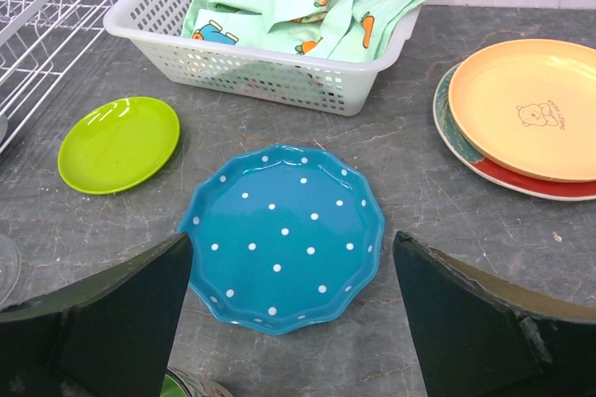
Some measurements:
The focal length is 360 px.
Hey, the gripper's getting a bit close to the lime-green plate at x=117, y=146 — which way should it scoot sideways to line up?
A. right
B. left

B.

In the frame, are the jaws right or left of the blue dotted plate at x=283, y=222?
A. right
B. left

A.

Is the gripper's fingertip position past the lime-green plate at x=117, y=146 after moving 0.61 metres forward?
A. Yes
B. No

A.

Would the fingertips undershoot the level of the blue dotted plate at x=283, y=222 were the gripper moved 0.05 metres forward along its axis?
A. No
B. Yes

B.

